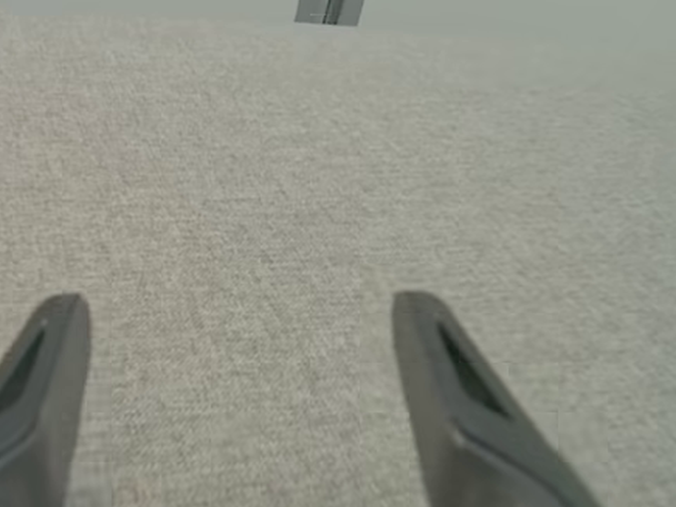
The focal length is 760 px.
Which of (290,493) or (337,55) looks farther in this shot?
(337,55)

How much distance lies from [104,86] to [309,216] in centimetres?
9.1

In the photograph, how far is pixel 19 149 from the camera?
200mm

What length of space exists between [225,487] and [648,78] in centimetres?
31.2

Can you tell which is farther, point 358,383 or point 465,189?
point 465,189

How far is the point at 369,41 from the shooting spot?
1.063ft

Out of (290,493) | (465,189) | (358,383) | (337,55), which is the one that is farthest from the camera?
(337,55)

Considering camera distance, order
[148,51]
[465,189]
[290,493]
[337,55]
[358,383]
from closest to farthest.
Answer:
[290,493] < [358,383] < [465,189] < [148,51] < [337,55]

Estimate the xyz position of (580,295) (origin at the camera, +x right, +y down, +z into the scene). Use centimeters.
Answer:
(6.2, 1.1, 20.2)

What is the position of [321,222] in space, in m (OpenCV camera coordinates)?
(-0.005, -0.008, 0.202)

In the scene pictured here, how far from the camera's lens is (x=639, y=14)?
80.3 centimetres

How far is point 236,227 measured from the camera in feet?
0.63

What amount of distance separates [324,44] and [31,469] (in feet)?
0.85

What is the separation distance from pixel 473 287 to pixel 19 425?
13.6 cm

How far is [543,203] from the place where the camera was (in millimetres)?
237

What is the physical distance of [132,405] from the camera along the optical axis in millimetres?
139

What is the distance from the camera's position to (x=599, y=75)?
0.36 metres

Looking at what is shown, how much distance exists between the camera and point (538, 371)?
0.17 m

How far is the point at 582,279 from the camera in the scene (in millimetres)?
208

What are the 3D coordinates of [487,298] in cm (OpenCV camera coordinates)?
(3.6, 1.1, 19.1)

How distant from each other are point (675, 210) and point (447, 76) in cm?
10.2

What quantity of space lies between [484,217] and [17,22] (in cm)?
18.8
